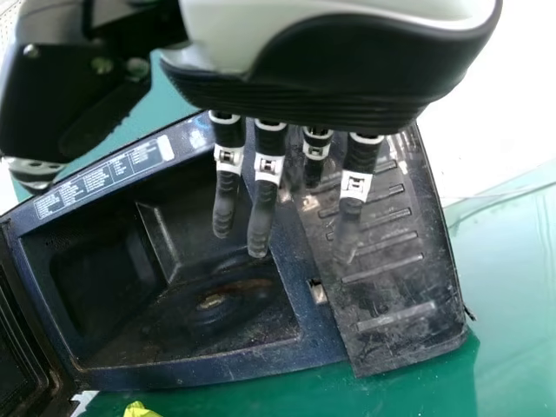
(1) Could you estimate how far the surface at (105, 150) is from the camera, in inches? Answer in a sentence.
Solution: From the lens, the surface at (105, 150) is about 10.4 inches away.
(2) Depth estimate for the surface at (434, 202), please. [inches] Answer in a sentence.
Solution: Measured from the camera, the surface at (434, 202) is 8.2 inches away.
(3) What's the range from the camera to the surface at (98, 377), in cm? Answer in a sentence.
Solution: The surface at (98, 377) has a depth from the camera of 30.3 centimetres.
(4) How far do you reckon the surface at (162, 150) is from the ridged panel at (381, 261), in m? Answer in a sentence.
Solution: The direct distance between the surface at (162, 150) and the ridged panel at (381, 261) works out to 0.195 metres.
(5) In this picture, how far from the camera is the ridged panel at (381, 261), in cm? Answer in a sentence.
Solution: The estimated depth of the ridged panel at (381, 261) from the camera is 21.7 centimetres.
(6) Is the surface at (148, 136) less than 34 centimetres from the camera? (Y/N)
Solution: Y
